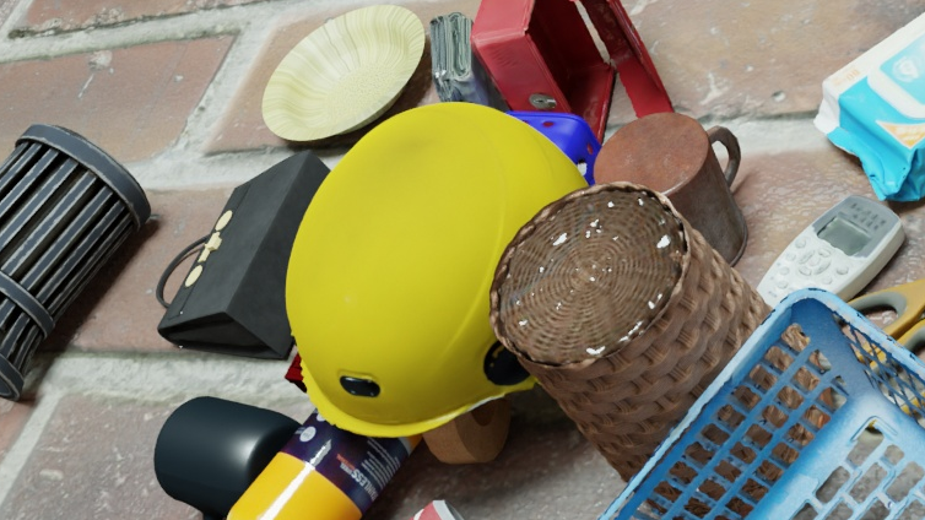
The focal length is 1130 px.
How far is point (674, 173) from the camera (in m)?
0.79
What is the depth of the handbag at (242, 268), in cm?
104.1
